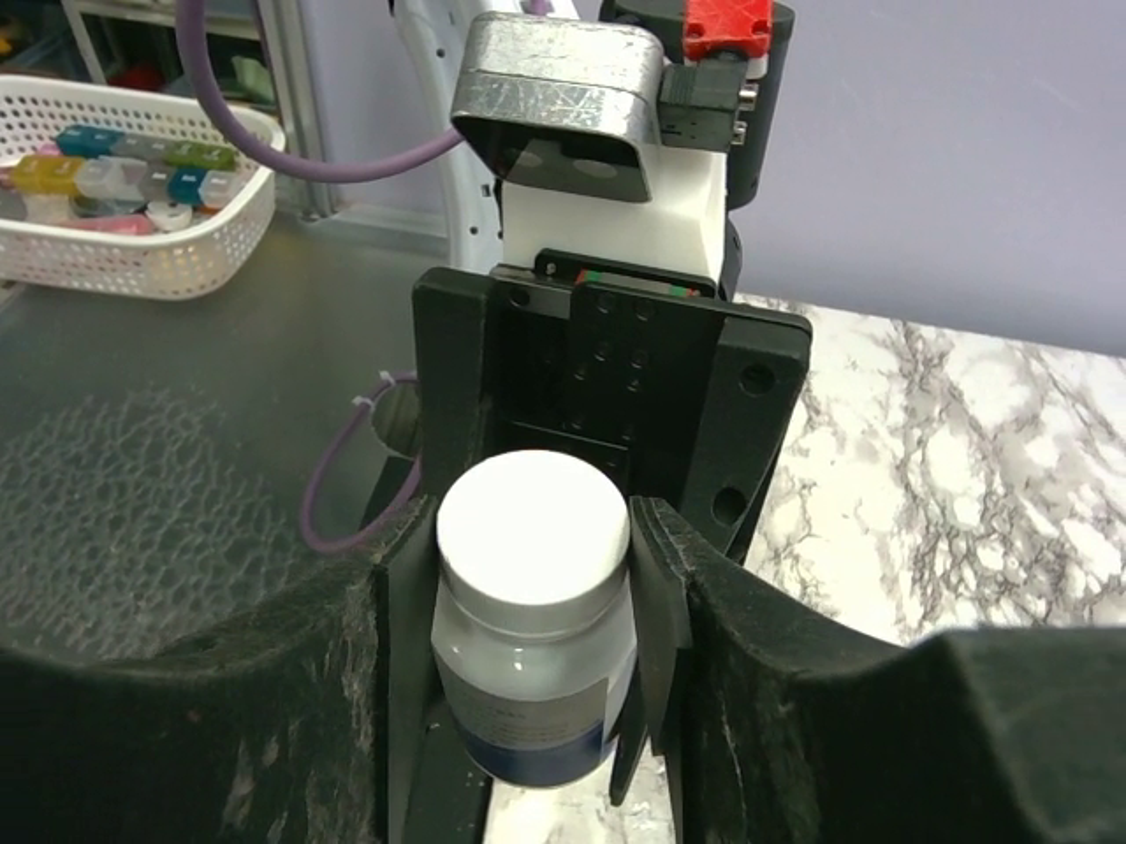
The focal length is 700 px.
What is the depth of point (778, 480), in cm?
57.5
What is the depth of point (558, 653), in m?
0.137
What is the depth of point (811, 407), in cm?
63.6
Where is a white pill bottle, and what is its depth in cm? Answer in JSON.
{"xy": [533, 640], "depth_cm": 13.4}
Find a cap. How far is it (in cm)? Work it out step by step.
Position in the image: (533, 523)
Endpoints: (533, 451), (533, 635)
Size in the image = 635 − 451 = 184 px
Physical size ≈ 3.9 cm
Distance = focal length × physical size ÷ size in the image = 700 × 3.9 ÷ 184 = 14.8 cm
